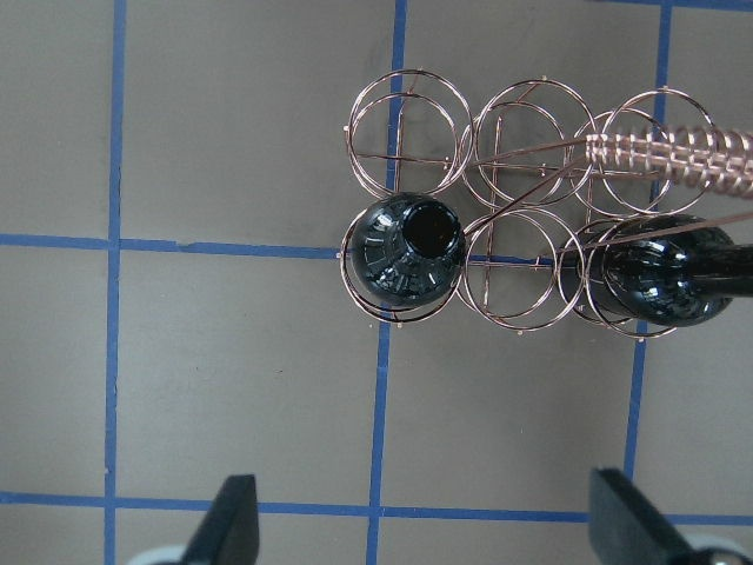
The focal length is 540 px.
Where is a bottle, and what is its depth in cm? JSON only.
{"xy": [408, 238], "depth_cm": 23.7}
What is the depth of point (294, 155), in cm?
48.1
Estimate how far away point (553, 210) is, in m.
0.49
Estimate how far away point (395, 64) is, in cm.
47.7
